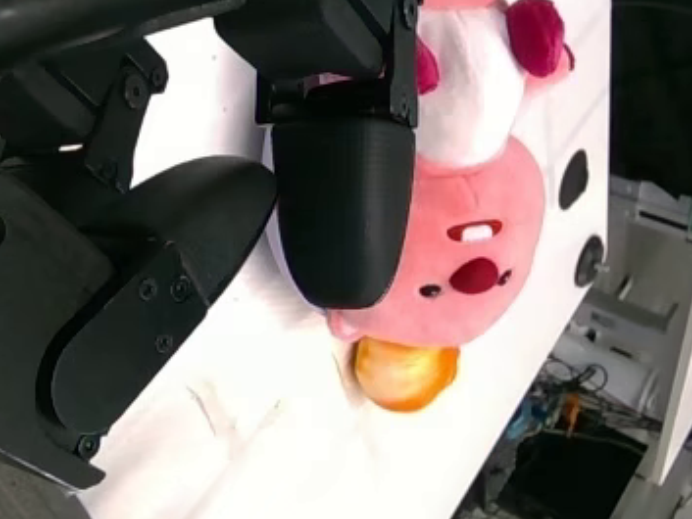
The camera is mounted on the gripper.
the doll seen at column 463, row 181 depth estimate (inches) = 13.3
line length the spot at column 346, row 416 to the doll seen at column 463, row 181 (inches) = 9.4
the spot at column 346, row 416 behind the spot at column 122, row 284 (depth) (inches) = 16.7
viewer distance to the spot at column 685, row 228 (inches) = 43.9
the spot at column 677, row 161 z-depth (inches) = 41.0
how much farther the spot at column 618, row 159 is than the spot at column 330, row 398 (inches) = 23.1
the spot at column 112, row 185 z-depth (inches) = 4.6
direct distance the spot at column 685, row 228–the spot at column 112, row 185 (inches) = 44.2
